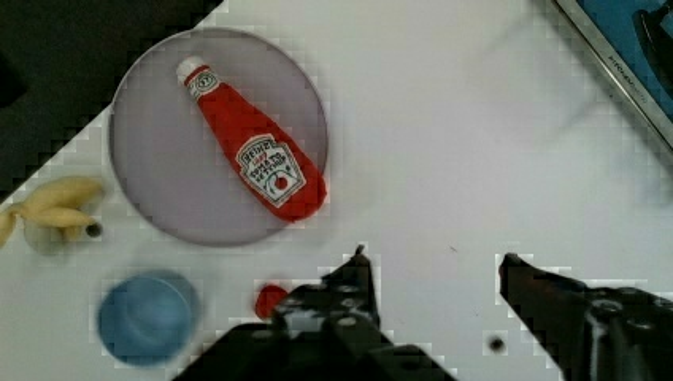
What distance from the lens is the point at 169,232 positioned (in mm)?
579

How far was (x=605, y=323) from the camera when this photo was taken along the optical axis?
117 millimetres

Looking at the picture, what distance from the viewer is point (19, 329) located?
58.2 centimetres

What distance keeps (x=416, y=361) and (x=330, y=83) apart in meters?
0.521

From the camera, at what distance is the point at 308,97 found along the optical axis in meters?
0.582

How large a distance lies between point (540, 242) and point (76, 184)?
543 millimetres

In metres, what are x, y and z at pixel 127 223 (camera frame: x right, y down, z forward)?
(-0.255, 0.045, 0.581)

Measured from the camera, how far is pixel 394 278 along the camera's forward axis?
1.921 feet

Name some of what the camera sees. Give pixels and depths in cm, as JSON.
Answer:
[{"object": "ketchup", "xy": [251, 153], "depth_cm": 53.2}, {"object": "plate", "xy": [151, 183], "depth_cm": 57.4}]

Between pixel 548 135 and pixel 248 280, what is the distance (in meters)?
0.399

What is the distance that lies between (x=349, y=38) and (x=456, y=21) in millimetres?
128

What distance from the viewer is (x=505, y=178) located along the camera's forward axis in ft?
1.933

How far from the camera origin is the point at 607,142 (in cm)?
59.1

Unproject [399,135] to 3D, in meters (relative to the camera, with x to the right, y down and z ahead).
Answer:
(0.066, -0.059, 0.587)

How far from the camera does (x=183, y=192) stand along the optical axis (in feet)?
1.902
